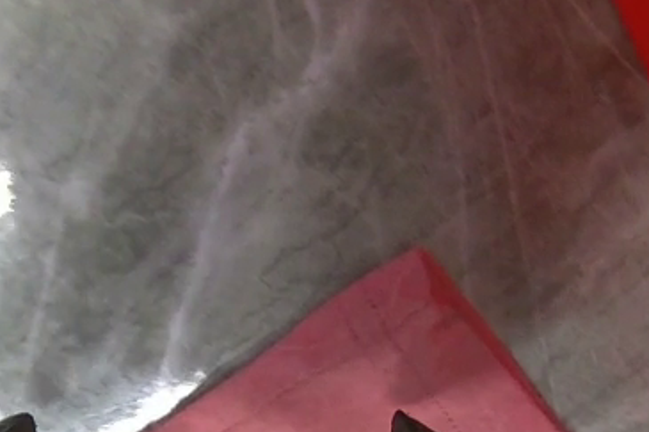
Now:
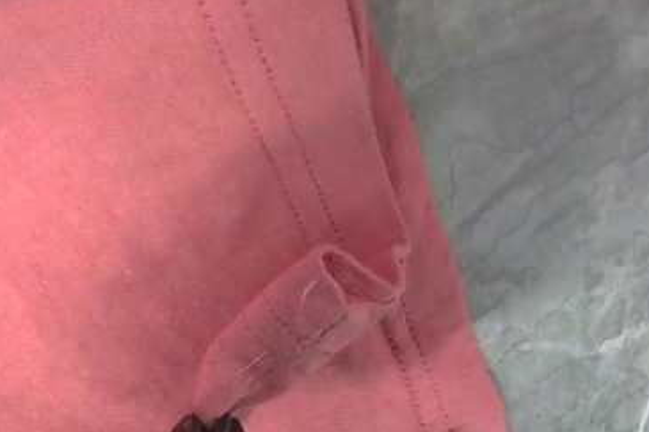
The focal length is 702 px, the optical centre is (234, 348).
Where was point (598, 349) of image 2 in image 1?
out of view
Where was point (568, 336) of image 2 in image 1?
out of view
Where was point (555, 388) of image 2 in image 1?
out of view
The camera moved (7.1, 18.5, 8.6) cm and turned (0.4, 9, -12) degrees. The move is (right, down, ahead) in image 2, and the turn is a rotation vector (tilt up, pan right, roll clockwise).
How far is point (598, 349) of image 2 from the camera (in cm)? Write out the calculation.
Same point in image 1: out of view, so can't triangulate
Depth ~ 17.6 cm
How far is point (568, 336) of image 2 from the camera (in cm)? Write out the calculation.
Same point in image 1: out of view, so can't triangulate
Depth ~ 17.4 cm
